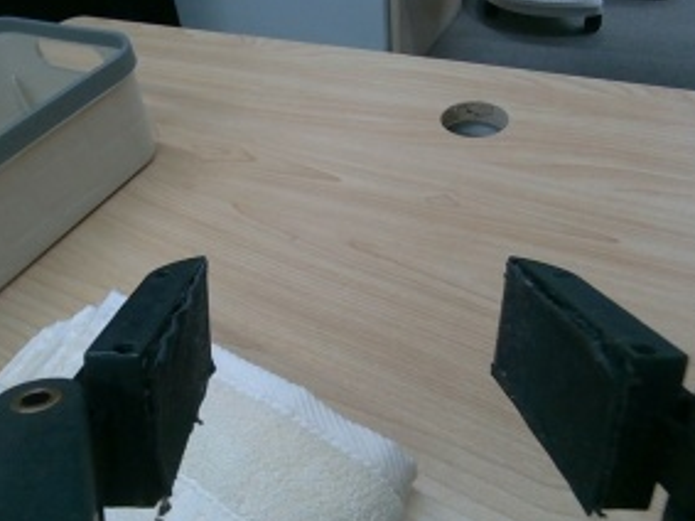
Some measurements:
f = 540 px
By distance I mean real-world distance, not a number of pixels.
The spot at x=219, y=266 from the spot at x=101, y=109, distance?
The distance is about 13.6 cm.
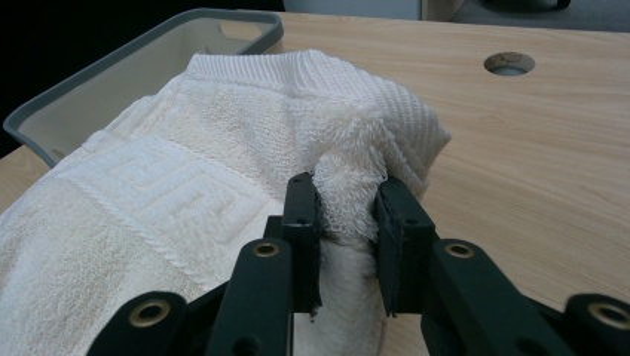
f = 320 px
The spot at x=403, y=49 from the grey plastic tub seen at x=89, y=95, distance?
The distance is about 39.2 cm.
